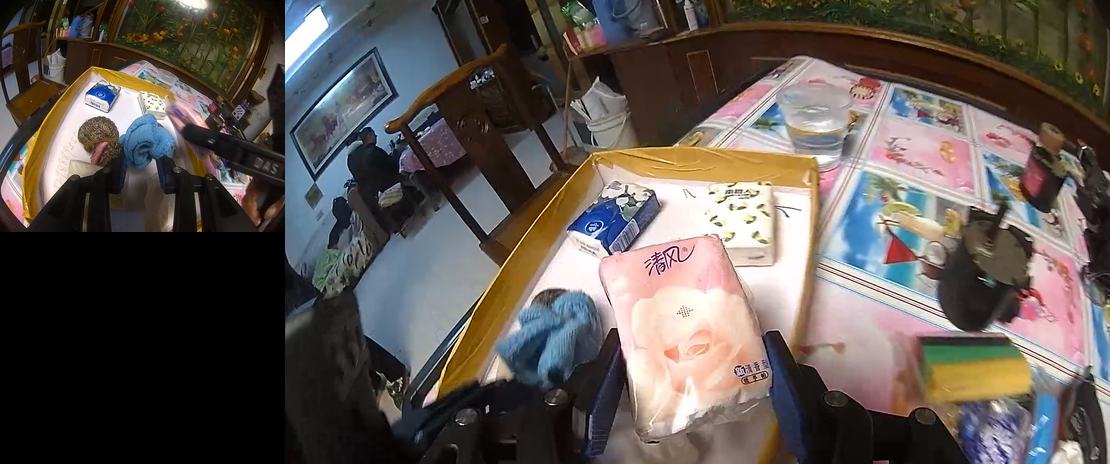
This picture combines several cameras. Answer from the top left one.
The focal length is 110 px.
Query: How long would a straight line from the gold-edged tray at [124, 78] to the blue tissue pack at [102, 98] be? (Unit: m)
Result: About 0.109 meters, straight-line.
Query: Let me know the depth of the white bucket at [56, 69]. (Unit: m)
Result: Looks like 1.194 meters.
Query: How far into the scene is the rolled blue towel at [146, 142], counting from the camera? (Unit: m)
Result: Somewhere near 0.089 meters.
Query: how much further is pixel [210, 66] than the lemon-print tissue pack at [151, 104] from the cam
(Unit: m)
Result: 0.898 meters farther.
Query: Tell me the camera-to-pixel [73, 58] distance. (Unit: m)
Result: Estimated at 1.143 meters.
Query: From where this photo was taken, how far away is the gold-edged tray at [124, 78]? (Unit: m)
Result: It's roughly 0.276 meters from the lens.
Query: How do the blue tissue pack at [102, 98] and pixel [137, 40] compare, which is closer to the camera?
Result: The blue tissue pack at [102, 98] is closer.
